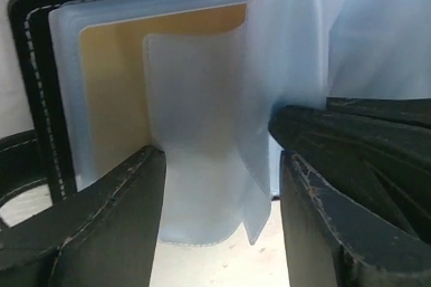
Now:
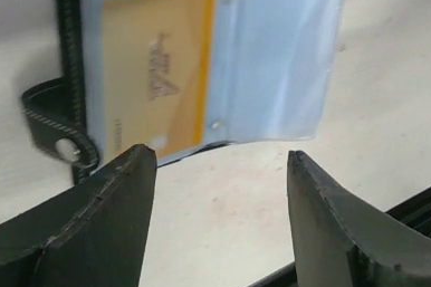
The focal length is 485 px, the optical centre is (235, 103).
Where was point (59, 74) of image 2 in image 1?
[28, 126]
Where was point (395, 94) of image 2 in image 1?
out of view
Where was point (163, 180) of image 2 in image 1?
[192, 235]
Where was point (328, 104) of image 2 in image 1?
hidden
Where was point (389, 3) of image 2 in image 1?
out of view
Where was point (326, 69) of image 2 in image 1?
out of view
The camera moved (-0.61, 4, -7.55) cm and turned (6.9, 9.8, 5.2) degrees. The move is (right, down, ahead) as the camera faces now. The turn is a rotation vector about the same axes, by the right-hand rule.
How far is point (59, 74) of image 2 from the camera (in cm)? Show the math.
Same point in image 1: (28, 126)
Lens distortion: small
Without the rotation = (28, 126) rotated by (-6.9, -9.8, -5.2) degrees = (-77, 215)
Disparity in y = 215 − 74 = 141 px
Pixels from centre = 215 − 103 = 112 px
Depth = (focal length × move down − pixels from centre × move ahead) ÷ disparity = (485 × 4 − 112 × (-7.55)) ÷ 141 = (1940 − (-845.6)) ÷ 141 = 2785.6 ÷ 141 = 19.8 cm
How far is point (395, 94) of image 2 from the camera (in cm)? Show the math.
Same point in image 1: out of view, so can't triangulate
Depth ≈ 37.0 cm
